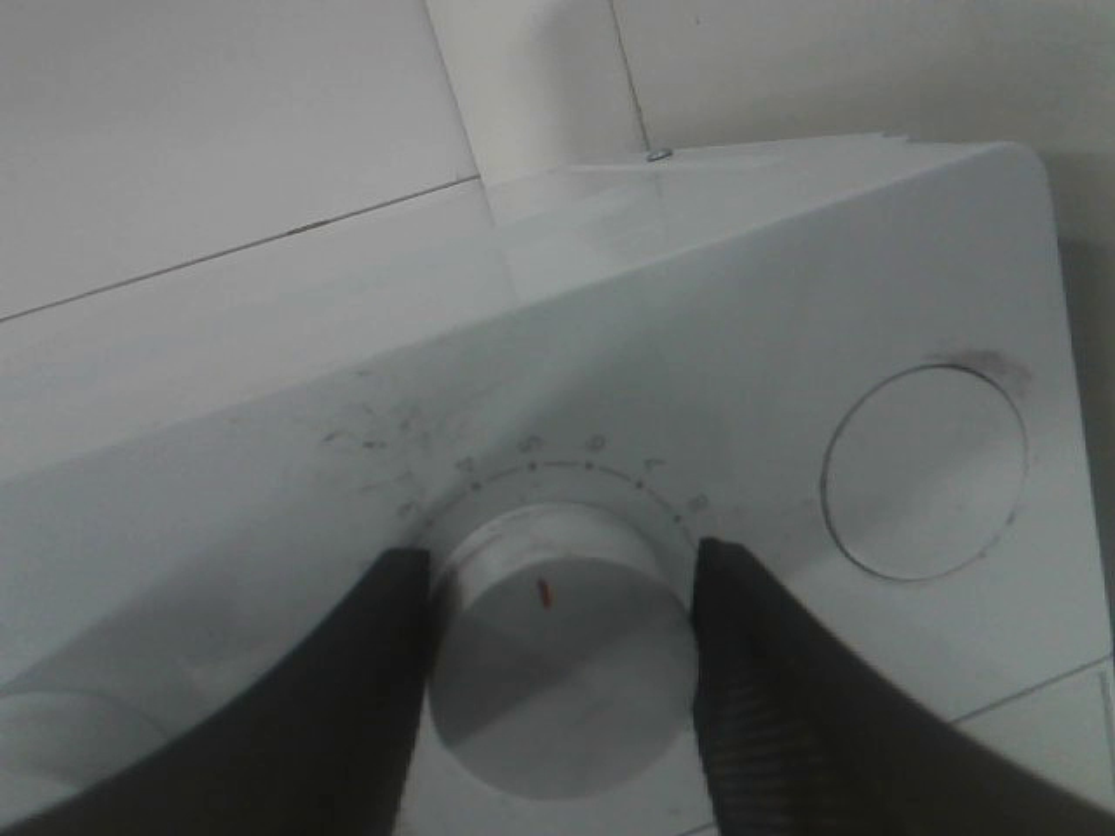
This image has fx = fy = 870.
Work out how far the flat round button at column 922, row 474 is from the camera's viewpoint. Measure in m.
Around 0.135 meters
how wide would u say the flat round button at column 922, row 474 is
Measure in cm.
Around 3.5 centimeters
